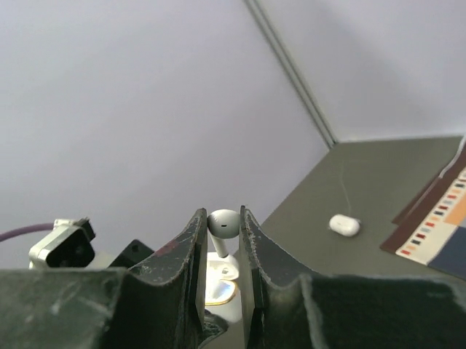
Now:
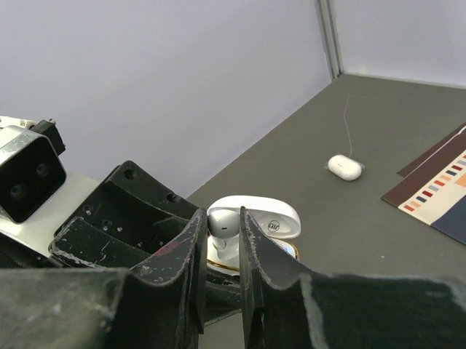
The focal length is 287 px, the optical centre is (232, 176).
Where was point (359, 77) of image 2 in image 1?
[350, 144]
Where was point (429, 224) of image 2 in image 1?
[425, 264]
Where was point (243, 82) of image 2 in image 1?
[247, 167]
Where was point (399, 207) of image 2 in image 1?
[396, 253]
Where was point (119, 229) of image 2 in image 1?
hidden
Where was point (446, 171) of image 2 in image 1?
[434, 212]
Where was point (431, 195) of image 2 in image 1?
[424, 236]
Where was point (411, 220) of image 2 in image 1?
[409, 263]
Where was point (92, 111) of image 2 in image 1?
[124, 212]
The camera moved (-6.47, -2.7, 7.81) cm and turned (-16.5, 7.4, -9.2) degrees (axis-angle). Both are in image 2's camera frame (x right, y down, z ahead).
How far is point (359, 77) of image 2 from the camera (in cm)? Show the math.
Same point in image 1: (350, 144)
Lens distortion: small
Corrected for the turn = (350, 144) rotated by (16.5, -7.4, 9.2) degrees = (325, 76)
Disparity in x = 325 - 359 = -34 px
Pixels from centre = 325 - 232 = 93 px
Depth = (focal length · move right - pixels from centre · move ahead) / disparity = (287 · (-6.47) - 93 · 7.81) / (-34) = (-1856.89 - 726.33) / (-34) = -2583.22 / (-34) = 76.0 cm
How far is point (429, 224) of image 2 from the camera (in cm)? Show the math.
Same point in image 1: (425, 264)
Lens distortion: small
Corrected for the turn = (425, 264) rotated by (16.5, -7.4, 9.2) degrees = (359, 199)
Disparity in x = 359 - 429 = -70 px
Pixels from centre = 359 - 232 = 127 px
Depth = (focal length · move right - pixels from centre · move ahead) / disparity = (287 · (-6.47) - 127 · 7.81) / (-70) = (-1856.89 - 991.87) / (-70) = -2848.76 / (-70) = 40.7 cm
